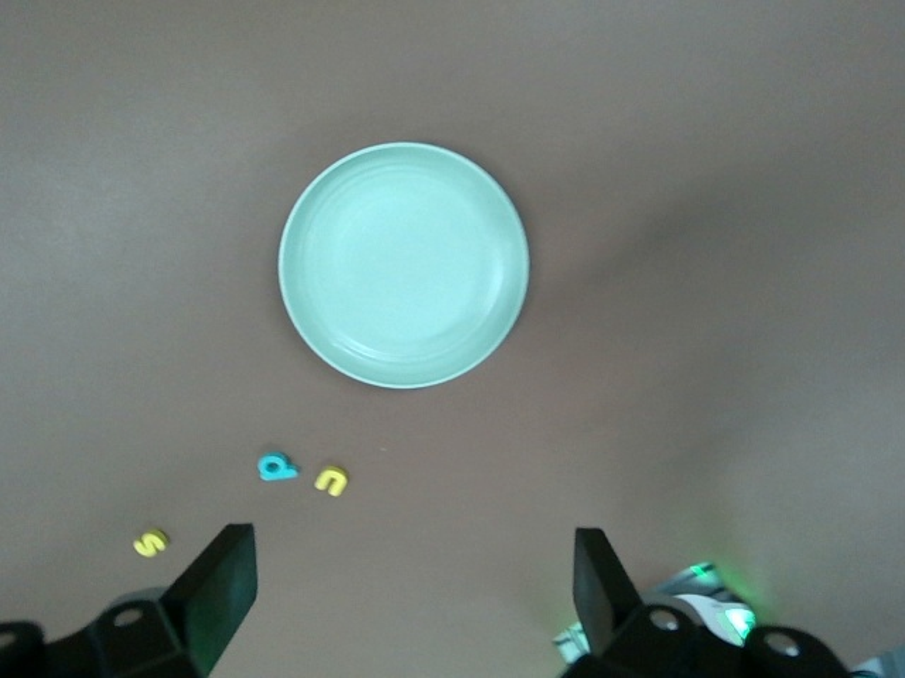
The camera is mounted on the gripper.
**For alignment with the blue plate at column 403, row 247, how much vertical motion in the tool frame does the gripper need? I need it in mm.**
Up: 103 millimetres

**If the gripper moves 600 millimetres in the direction it points, is it still short of the blue plate at column 403, row 247, or not? Yes or no?**
No

**Need the left-right offset of the blue plate at column 403, row 247 wrt the fingertips. I need it in mm.**
Left: 30 millimetres

